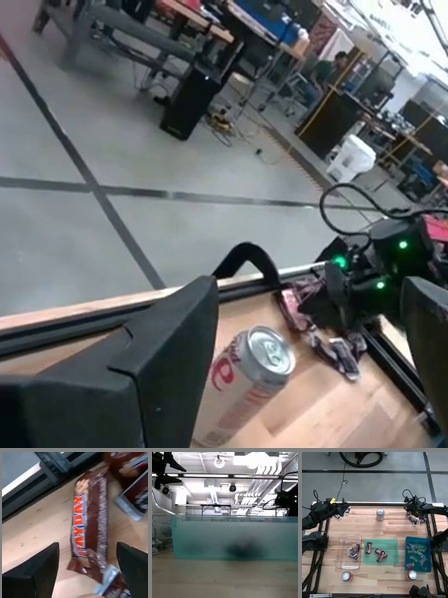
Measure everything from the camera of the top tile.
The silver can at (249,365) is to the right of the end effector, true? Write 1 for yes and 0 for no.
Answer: 0
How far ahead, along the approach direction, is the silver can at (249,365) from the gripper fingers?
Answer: 196 millimetres.
